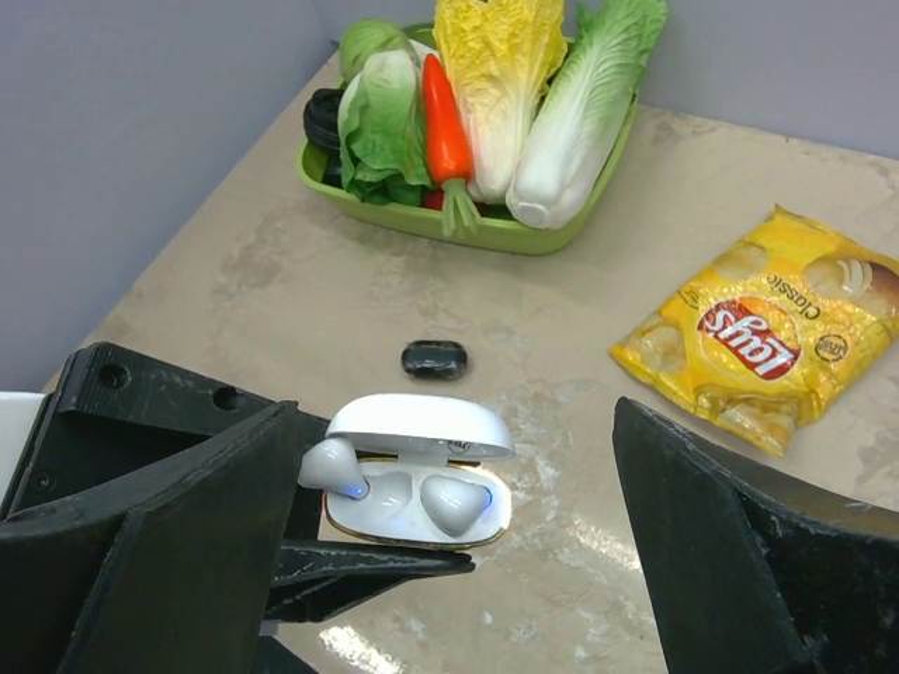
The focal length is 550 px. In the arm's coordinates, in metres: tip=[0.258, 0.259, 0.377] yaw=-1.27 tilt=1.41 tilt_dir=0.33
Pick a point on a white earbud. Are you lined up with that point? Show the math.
White earbud: at (454, 501)
Going straight down, the gripper lands at: (457, 416)
Offset right in the picture ≈ -0.003 m
Offset up in the picture ≈ -0.021 m
Picture right, in the arm's axes = (cos(yaw), sin(yaw)) = (cos(-1.27), sin(-1.27)) = (0.296, -0.955)
Picture up, in the arm's axes = (-sin(yaw), cos(yaw)) = (0.955, 0.296)
Move = offset right × picture right + offset up × picture up = -0.003 × (0.296, -0.955) + (-0.021) × (0.955, 0.296) = (-0.021, -0.003) m
Goal = tip + move = (0.258, 0.259) + (-0.021, -0.003) = (0.237, 0.256) m
Length of the move = √((-0.021)² + (-0.003)²) = 0.021 m
Lined up (within 0.02 m)? 0.021 ≥ 0.02, so no
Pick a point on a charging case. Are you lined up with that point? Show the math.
Charging case: at (426, 435)
Going straight down, the gripper lands at: (457, 416)
Offset right in the picture ≈ -0.007 m
Offset up in the picture ≈ -0.007 m
Picture right, in the arm's axes = (cos(yaw), sin(yaw)) = (cos(-1.27), sin(-1.27)) = (0.296, -0.955)
Picture up, in the arm's axes = (-sin(yaw), cos(yaw)) = (0.955, 0.296)
Move = offset right × picture right + offset up × picture up = -0.007 × (0.296, -0.955) + (-0.007) × (0.955, 0.296) = (-0.009, 0.005) m
Goal = tip + move = (0.258, 0.259) + (-0.009, 0.005) = (0.249, 0.264) m
Length of the move = √((-0.009)² + 0.005²) = 0.010 m
Lined up (within 0.02 m)? 0.010 < 0.02, so yes
